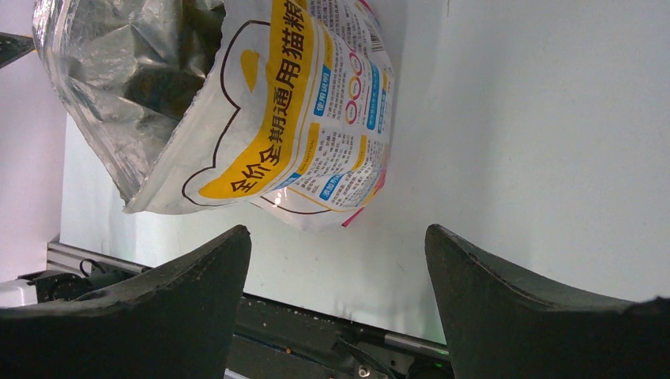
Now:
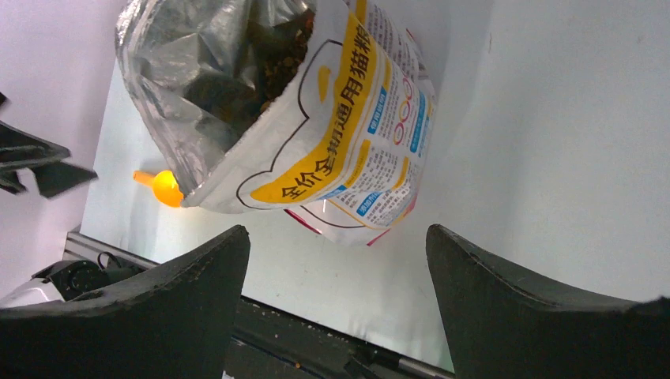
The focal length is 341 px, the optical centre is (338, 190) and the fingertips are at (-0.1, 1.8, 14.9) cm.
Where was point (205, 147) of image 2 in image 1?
[147, 147]
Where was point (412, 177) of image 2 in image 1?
[374, 155]
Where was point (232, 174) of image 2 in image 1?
[173, 174]
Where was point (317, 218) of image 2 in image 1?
[279, 207]
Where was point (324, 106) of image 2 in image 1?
[255, 93]
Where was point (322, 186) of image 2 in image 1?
[273, 176]
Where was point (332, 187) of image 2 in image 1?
[284, 176]
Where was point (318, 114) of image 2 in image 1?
[250, 102]
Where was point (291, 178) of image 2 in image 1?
[237, 172]
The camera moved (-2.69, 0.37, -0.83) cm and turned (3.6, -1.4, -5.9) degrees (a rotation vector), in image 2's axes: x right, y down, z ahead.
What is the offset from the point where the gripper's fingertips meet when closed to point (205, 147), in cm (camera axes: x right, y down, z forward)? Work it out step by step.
Same point in image 1: (147, 147)
Lens distortion: small
Without the rotation = (147, 147) rotated by (-3.6, 1.4, 5.9) degrees = (163, 150)
Shift in x = 163 - 205 = -42 px
Pixels from centre = 163 - 338 = -175 px
Depth = (focal length * move right - pixels from centre * move ahead) / shift = (341 * (-2.69) - (-175) * (-0.83)) / (-42) = (-917.29 - 145.25) / (-42) = -1062.54 / (-42) = 25.3 cm
Right of the camera = (x - centre x) * depth / focal length = (205 - 338) * 25.3 / 341 = -9.9 cm
Down from the camera = (y - centre y) * depth / focal length = (147 - 190) * 25.3 / 341 = -3.2 cm
Offset = (right, down, depth) - fingertips = (-9.9, -3.2, 25.3) - (-0.1, 1.8, 14.9) = (-9.8, -5.0, 10.4) cm
Between the fingers? no
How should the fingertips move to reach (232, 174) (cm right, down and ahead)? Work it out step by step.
Same point in image 1: (173, 174)
Lens distortion: small
Without the rotation = (173, 174) rotated by (-3.6, 1.4, 5.9) degrees = (185, 179)
Shift in x = 185 - 232 = -47 px
Pixels from centre = 185 - 338 = -153 px
Depth = (focal length * move right - pixels from centre * move ahead) / shift = (341 * (-2.69) - (-153) * (-0.83)) / (-47) = (-917.29 - 126.99) / (-47) = -1044.28 / (-47) = 22.2 cm
Right of the camera = (x - centre x) * depth / focal length = (232 - 338) * 22.2 / 341 = -6.9 cm
Down from the camera = (y - centre y) * depth / focal length = (174 - 190) * 22.2 / 341 = -1.0 cm
Offset = (right, down, depth) - fingertips = (-6.9, -1.0, 22.2) - (-0.1, 1.8, 14.9) = (-6.8, -2.8, 7.3) cm
Between the fingers? no
